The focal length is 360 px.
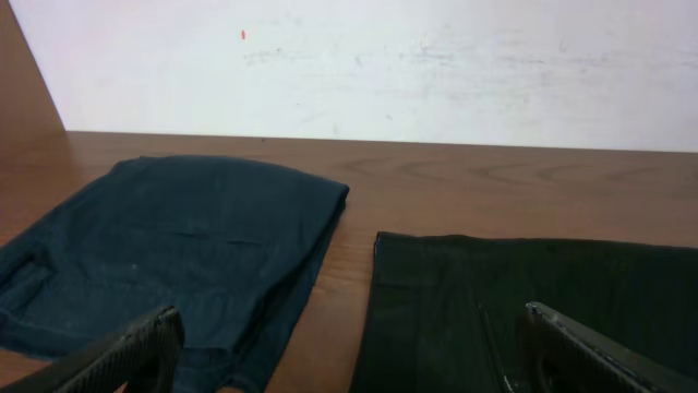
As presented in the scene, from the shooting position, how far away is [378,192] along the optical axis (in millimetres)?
465

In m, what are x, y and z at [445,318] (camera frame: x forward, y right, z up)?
(0.287, 0.075, -0.098)

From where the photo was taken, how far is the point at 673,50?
51.1 centimetres

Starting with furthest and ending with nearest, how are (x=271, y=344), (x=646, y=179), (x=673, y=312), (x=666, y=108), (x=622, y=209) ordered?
(x=666, y=108), (x=646, y=179), (x=622, y=209), (x=673, y=312), (x=271, y=344)

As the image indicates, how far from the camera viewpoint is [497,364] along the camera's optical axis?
0.828 ft

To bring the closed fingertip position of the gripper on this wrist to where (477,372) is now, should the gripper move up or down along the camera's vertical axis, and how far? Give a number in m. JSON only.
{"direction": "down", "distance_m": 0.090}

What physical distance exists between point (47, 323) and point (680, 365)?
0.454 m

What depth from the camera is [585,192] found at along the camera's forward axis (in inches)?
18.76

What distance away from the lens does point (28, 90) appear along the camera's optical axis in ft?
1.845

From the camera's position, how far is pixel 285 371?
0.834ft

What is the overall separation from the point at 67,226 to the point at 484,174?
0.494 metres

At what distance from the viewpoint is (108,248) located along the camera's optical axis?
11.71 inches

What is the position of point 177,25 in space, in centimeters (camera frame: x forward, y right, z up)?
(52.2, -26.1, 25.5)

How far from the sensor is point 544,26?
501mm

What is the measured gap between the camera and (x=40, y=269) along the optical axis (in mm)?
274

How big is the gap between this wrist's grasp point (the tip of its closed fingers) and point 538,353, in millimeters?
48

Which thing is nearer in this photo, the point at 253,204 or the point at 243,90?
the point at 253,204

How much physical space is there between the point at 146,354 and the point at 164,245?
252mm

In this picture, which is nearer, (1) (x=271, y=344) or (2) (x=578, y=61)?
(1) (x=271, y=344)

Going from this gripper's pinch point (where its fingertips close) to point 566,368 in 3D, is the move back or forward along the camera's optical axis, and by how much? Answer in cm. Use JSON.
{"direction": "back", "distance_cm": 1.9}

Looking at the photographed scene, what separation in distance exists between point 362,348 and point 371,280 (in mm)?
76

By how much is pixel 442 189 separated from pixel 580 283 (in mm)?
201

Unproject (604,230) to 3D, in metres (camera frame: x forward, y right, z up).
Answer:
(0.405, 0.291, -0.039)

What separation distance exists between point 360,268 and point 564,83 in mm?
446

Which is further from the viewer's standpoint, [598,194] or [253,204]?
[598,194]

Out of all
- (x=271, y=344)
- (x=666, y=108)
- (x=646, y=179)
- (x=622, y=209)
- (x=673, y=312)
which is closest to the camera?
(x=271, y=344)

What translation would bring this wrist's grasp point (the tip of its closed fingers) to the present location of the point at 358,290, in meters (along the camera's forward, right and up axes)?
(0.227, 0.006, -0.051)
